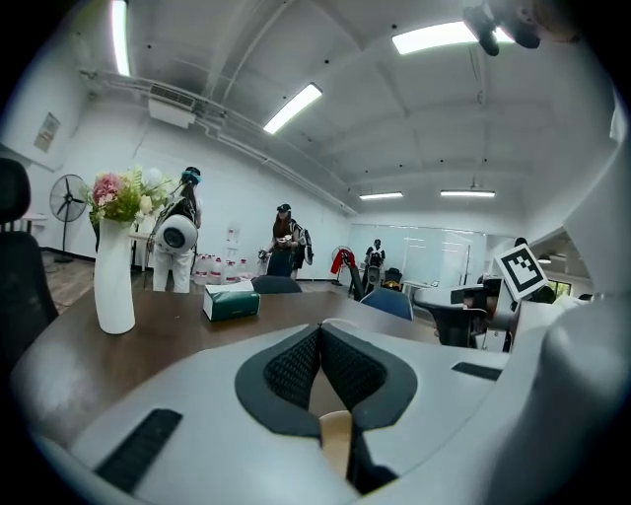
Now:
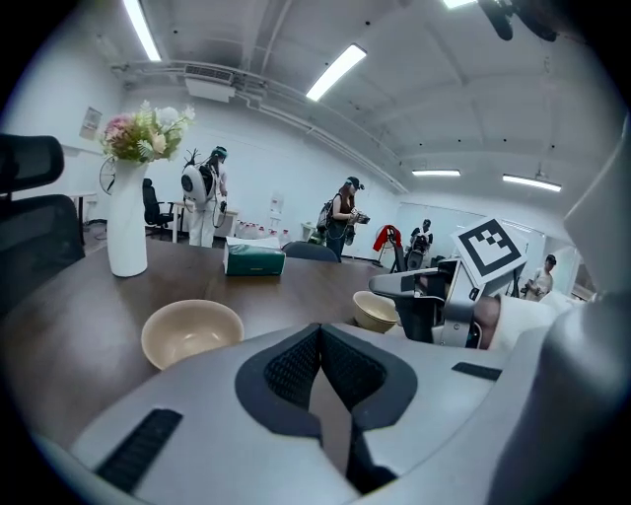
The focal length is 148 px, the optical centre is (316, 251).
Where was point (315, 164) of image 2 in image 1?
[271, 193]
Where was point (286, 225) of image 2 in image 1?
[243, 254]
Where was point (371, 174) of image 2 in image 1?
[322, 200]
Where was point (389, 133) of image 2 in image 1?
[338, 163]
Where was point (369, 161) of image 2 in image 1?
[320, 189]
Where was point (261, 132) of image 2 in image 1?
[218, 161]
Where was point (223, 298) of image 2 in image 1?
[218, 343]
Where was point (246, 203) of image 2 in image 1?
[203, 235]
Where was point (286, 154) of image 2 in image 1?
[242, 183]
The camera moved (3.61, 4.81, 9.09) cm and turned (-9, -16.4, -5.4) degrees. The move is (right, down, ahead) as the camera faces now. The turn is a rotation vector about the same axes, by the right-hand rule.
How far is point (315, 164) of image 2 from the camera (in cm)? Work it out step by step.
In image 1: (271, 193)
Lens distortion: too large to triangulate
Depth by eye ≈ 318.0 cm
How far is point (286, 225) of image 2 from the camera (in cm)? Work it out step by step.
In image 1: (243, 254)
Lens distortion: small
Without the rotation = (243, 254) rotated by (9, 16.4, 5.4) degrees = (291, 227)
Disparity in x = 291 - 286 = 5 px, too small to triangulate
Depth by eye ≈ 323.9 cm
